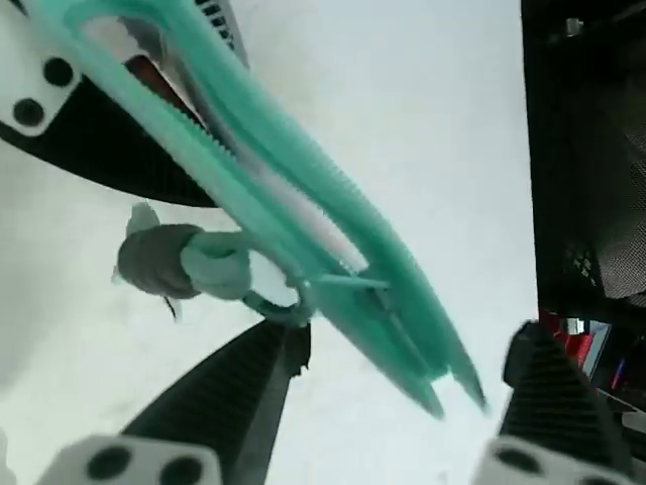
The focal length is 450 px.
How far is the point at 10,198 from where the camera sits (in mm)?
238

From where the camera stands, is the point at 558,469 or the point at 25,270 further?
the point at 25,270

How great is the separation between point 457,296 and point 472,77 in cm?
21.7

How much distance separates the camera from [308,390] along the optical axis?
0.360 metres

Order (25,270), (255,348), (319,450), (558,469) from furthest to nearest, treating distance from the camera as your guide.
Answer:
(319,450), (25,270), (255,348), (558,469)

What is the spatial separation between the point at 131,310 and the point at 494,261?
0.363 m

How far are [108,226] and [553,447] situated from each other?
25.7cm

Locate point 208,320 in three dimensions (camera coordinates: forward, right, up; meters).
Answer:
(0.306, -0.085, -0.052)

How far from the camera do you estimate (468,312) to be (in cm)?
46.8

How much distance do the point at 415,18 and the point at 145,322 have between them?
0.329 m

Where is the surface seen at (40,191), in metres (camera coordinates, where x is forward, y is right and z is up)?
(0.246, -0.158, 0.028)

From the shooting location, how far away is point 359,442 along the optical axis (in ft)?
1.294

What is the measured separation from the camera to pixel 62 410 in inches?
10.13

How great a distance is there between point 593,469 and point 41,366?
270 mm

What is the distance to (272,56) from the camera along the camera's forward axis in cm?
31.9

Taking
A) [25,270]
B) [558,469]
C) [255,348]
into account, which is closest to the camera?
[558,469]

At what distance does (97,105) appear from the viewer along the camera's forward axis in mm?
112

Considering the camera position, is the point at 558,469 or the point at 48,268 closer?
the point at 558,469

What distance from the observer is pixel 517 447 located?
7.7cm

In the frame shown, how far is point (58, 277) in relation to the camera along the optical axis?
25.3cm

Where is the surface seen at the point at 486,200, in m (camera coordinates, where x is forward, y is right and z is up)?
(0.474, 0.158, 0.044)

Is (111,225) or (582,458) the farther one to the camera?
(111,225)

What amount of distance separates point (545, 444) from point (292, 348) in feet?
0.209
